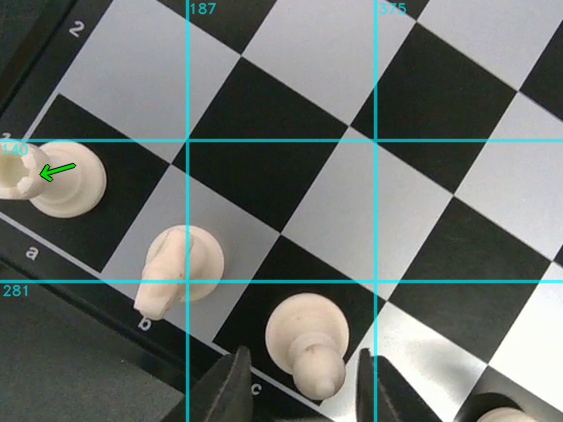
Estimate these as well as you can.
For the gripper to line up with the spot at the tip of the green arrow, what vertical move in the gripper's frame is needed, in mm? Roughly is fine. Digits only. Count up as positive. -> 43
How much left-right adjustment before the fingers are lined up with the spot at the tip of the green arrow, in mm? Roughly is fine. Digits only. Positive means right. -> -49
